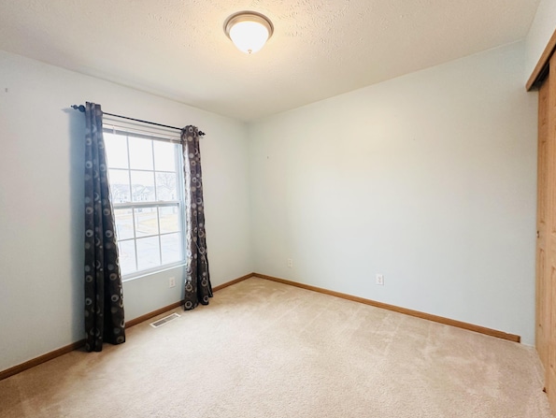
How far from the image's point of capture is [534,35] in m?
1.72

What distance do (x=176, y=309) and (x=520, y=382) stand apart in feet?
10.0

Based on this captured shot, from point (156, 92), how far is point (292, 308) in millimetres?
2848

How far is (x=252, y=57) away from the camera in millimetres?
2053

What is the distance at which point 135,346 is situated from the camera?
219 cm

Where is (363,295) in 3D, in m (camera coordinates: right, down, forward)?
(1.00, 1.02, 2.92)

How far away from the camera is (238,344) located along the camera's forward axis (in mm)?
2181

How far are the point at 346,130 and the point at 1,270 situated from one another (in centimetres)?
339

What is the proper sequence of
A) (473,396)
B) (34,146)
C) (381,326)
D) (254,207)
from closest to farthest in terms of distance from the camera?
(473,396) < (34,146) < (381,326) < (254,207)

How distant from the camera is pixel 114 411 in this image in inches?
59.4

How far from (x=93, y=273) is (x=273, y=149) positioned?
2.58 meters

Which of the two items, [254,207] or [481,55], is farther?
[254,207]

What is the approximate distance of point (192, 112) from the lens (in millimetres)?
3135

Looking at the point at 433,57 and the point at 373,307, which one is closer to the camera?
the point at 433,57

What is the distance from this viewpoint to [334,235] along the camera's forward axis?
311 centimetres

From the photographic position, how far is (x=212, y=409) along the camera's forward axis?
5.00 ft

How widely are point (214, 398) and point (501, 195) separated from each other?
8.90 feet

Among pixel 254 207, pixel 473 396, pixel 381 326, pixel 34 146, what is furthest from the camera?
pixel 254 207

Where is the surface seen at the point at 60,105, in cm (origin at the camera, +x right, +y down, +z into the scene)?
(-187, -89, 208)

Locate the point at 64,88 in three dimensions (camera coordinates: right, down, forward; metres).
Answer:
(-1.86, -1.05, 2.10)

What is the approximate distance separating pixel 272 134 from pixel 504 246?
287cm

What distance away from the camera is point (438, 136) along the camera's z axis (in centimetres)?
236

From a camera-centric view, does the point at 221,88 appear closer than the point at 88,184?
No
